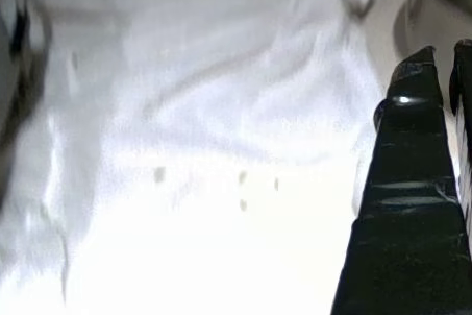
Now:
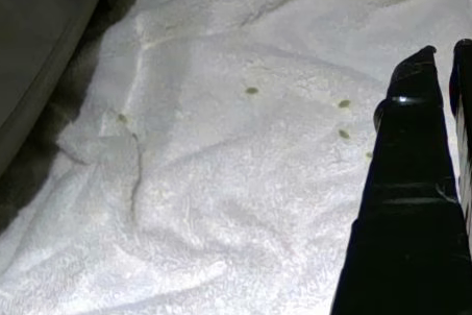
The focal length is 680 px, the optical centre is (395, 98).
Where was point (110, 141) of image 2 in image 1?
[36, 232]
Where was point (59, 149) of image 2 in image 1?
out of view
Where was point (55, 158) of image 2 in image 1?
out of view
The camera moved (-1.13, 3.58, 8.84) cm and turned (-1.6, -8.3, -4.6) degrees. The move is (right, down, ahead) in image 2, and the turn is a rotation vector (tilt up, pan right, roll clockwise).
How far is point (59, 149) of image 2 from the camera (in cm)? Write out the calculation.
Match in image 1: out of view, so can't triangulate
Depth ≈ 40.6 cm
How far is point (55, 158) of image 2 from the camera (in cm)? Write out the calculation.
Match in image 1: out of view, so can't triangulate
Depth ≈ 40.2 cm
